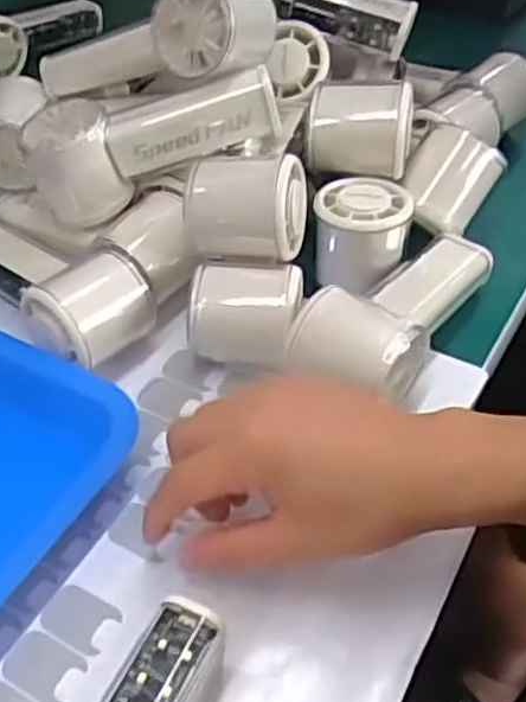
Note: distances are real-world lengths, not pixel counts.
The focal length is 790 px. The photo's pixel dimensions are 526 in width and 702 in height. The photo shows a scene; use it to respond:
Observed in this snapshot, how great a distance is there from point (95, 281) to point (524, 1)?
62.9 cm

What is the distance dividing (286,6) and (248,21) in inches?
3.83

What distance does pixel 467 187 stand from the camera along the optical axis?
51.6cm

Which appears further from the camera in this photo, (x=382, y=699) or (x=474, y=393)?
(x=474, y=393)

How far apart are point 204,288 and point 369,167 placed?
0.459 feet

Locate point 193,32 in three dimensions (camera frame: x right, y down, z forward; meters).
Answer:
(-0.041, -0.184, 0.462)

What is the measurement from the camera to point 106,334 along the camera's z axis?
0.444 meters

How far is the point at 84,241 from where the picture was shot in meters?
0.493

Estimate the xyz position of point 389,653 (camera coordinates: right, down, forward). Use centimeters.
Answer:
(5.4, 13.1, 34.6)

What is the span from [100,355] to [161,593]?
148mm

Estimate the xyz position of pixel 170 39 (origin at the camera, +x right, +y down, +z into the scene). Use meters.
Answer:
(-0.056, -0.182, 0.468)

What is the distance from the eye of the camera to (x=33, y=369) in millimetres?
419

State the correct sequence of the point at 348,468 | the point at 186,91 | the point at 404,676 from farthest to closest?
the point at 186,91
the point at 404,676
the point at 348,468

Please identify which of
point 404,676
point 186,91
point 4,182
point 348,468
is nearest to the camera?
point 348,468

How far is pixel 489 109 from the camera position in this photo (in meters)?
0.609

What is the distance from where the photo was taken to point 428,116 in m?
0.559

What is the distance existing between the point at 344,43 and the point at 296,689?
1.416 feet

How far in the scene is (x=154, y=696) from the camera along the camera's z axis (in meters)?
0.288

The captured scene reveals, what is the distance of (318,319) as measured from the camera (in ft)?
1.371

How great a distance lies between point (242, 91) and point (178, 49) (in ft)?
0.154

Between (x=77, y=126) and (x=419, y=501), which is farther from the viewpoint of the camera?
(x=77, y=126)

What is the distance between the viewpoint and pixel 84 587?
35.7 centimetres

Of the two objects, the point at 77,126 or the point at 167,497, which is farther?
the point at 77,126
